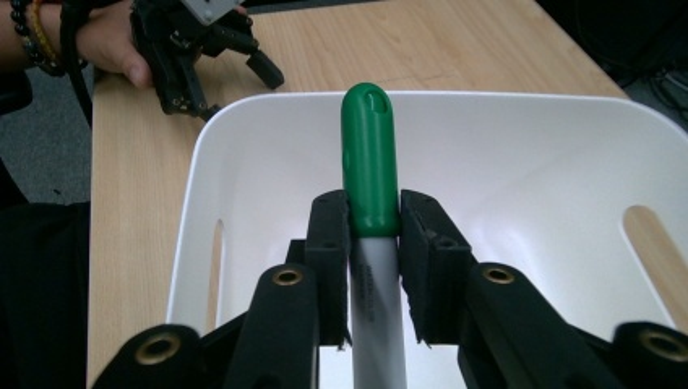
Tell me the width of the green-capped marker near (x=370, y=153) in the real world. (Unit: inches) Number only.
0.6
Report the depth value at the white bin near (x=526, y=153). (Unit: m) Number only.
0.239
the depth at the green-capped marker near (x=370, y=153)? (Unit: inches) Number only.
4.0
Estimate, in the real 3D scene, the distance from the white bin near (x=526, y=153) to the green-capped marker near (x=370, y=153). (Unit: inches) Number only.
7.1
